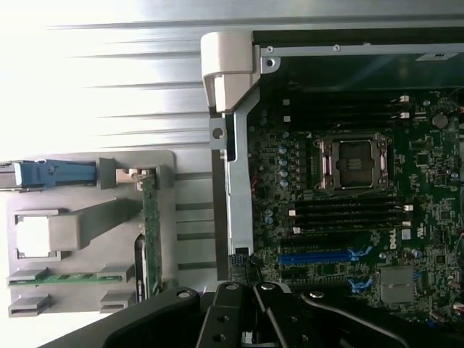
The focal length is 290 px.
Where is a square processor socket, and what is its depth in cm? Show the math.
Pixel: (353, 159)
Opposite edges: (321, 164), (387, 161)
Size in the image = sqrt((387 - 321)^2 + (164 - 161)^2) = 66 px
Physical size ≈ 8.5 cm
Distance = focal length * physical size / size in the image = 290 * 8.5 / 66 = 37.3 cm
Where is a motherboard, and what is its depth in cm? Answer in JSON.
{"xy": [355, 179], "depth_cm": 36.1}
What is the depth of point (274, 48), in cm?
20.8
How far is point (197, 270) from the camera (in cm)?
38.0
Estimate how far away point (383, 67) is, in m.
0.279
